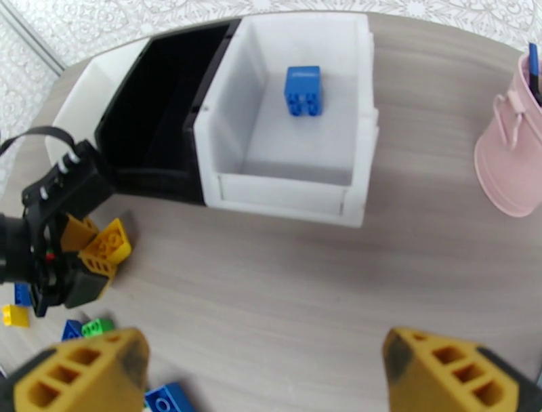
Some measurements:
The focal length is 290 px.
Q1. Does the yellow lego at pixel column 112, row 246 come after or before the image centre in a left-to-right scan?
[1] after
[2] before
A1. 2

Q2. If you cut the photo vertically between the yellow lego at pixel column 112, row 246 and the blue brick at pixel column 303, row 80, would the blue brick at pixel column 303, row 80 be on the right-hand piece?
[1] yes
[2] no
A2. 1

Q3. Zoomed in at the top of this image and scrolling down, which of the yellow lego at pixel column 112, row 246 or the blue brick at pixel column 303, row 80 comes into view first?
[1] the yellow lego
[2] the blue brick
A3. 2

